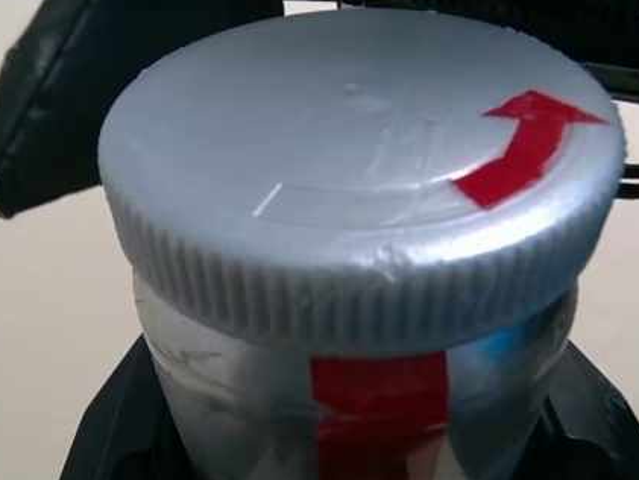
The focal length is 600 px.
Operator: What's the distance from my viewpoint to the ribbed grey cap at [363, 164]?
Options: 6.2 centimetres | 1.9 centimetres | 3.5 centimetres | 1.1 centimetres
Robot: 6.2 centimetres
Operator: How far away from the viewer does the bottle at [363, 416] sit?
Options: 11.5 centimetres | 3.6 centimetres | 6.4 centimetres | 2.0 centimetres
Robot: 6.4 centimetres
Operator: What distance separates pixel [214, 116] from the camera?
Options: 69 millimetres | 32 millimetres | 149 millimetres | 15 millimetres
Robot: 69 millimetres
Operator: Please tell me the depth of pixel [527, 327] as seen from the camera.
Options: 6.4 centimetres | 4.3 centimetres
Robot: 6.4 centimetres
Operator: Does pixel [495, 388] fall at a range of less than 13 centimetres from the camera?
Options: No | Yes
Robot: Yes
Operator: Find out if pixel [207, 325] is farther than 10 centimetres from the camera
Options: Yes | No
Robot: No
